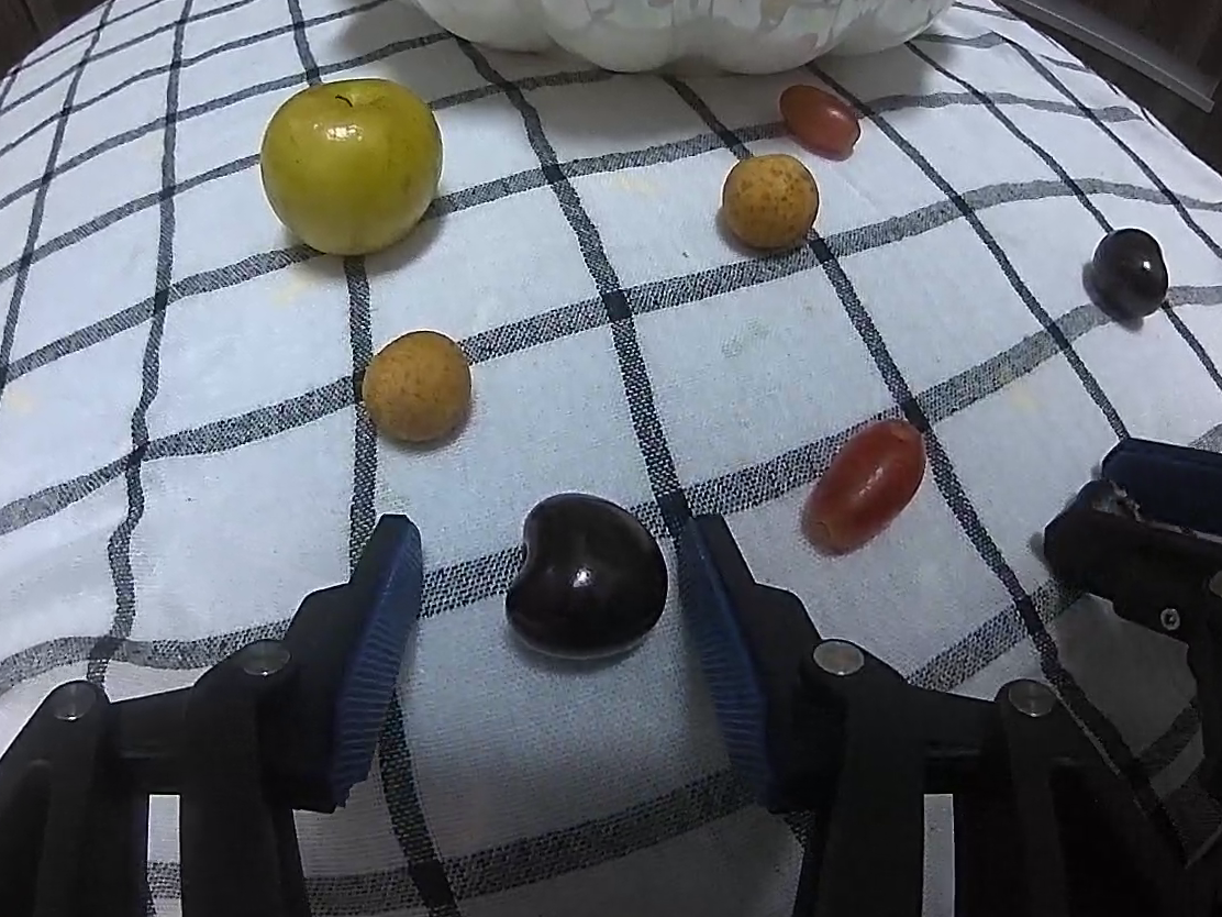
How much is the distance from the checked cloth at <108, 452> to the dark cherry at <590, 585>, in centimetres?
12
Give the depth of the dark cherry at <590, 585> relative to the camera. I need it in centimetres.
10
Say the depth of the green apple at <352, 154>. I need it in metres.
0.15
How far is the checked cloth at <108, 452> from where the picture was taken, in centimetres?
14
